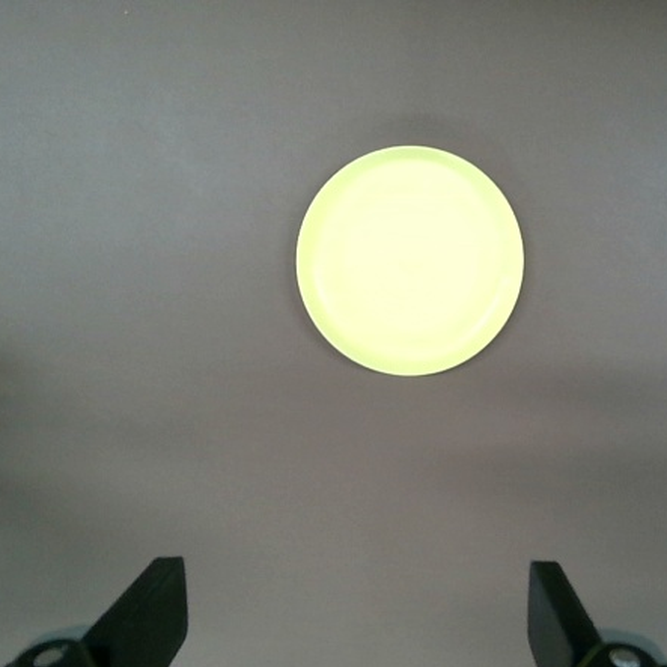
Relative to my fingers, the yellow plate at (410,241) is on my right.
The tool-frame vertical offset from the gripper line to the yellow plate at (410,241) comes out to 12 cm up.
